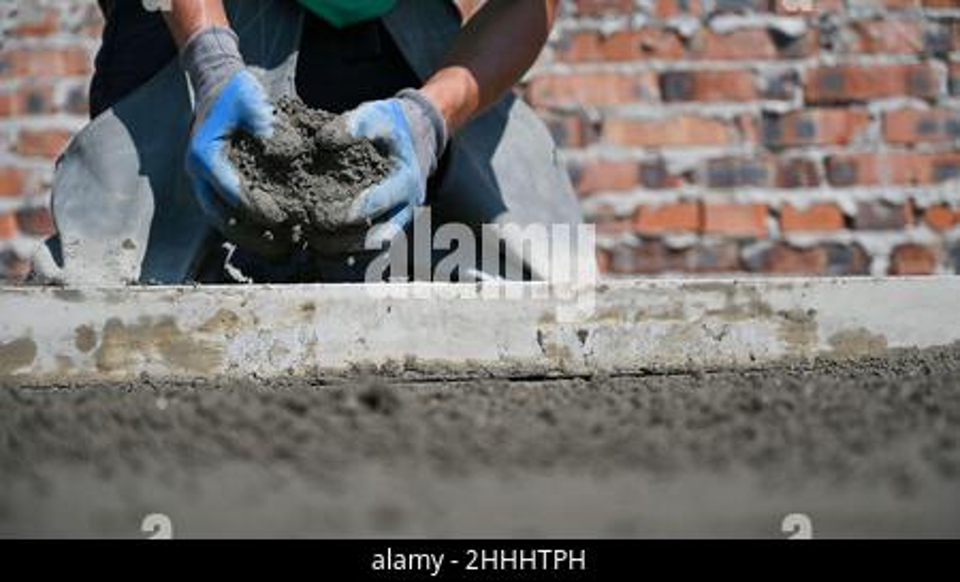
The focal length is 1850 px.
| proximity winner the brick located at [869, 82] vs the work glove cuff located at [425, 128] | The work glove cuff. |
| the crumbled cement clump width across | 0.5 feet. |
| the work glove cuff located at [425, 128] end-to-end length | 0.3 feet. |
